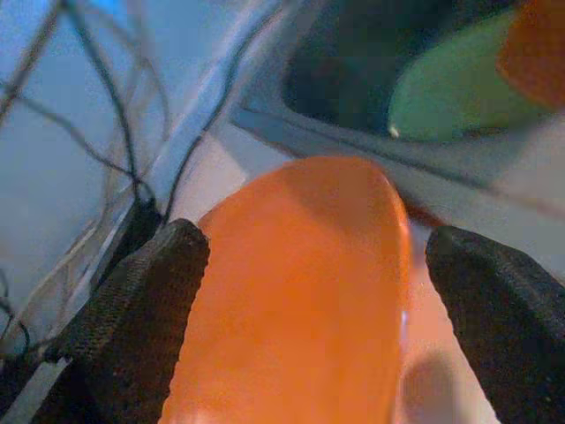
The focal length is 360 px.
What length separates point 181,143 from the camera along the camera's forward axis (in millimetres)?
472

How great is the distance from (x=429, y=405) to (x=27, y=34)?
45.9 cm

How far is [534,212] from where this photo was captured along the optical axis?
0.13m

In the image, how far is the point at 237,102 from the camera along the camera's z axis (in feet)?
1.43

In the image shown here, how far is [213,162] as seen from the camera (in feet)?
1.35

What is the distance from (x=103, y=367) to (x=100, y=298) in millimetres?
15

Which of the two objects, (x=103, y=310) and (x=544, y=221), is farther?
(x=544, y=221)

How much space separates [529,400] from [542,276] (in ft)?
0.07

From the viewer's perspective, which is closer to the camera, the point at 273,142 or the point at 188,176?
the point at 273,142

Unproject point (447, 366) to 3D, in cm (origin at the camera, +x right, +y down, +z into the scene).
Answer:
(6.0, 5.7, 13.2)

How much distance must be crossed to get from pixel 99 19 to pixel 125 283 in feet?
1.34

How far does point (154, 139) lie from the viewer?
1.520 ft

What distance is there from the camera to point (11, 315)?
0.48 metres

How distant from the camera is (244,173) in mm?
345

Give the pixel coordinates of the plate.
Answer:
[300, 291]

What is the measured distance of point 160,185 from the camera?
47.9cm

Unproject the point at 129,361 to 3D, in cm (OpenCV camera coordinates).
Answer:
(-2.9, 2.8, 6.6)

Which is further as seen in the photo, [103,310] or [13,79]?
[13,79]
